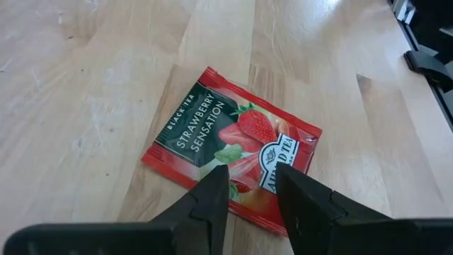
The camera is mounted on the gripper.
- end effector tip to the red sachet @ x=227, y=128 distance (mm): 25
